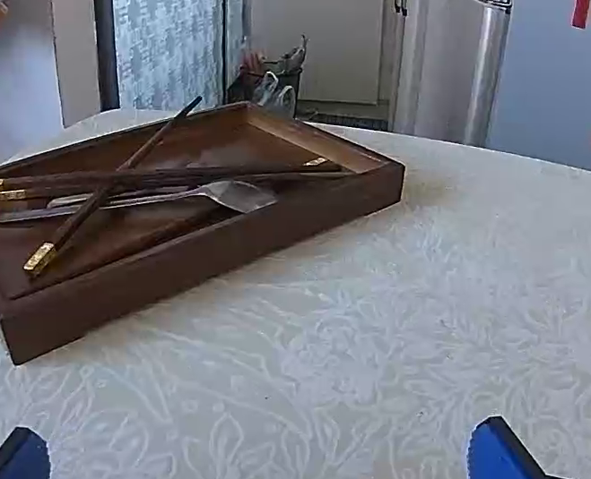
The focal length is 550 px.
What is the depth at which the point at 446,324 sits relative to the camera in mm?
275

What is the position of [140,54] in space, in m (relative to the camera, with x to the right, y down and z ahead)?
(-0.337, -0.415, 1.138)

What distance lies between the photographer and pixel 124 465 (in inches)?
7.46

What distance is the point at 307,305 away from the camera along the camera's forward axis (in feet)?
0.927

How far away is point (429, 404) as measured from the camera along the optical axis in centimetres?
22.7

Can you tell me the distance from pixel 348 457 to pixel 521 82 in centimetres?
85.2

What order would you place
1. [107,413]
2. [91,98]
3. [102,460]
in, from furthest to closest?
[91,98] → [107,413] → [102,460]

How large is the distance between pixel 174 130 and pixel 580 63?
0.753 metres

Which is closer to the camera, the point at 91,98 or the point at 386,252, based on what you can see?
the point at 386,252

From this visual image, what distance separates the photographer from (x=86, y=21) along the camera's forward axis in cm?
79.5

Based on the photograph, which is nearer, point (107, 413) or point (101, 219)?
point (107, 413)

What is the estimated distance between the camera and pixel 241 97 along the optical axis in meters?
1.975

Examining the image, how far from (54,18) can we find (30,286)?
588 millimetres

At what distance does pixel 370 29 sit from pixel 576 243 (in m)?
1.909

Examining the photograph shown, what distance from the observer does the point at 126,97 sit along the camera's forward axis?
1.091m

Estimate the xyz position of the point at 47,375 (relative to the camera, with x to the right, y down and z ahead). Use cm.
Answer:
(-11.1, 6.1, 22.6)

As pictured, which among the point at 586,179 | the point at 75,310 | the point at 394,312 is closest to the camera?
the point at 75,310

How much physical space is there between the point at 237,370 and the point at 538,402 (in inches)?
5.51

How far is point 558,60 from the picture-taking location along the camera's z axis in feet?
2.766

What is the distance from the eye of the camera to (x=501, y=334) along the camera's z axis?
26.9 cm

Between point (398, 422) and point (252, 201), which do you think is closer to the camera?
point (398, 422)

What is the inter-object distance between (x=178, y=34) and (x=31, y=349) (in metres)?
1.293

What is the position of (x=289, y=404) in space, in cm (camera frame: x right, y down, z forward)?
(-0.2, 6.9, 22.4)
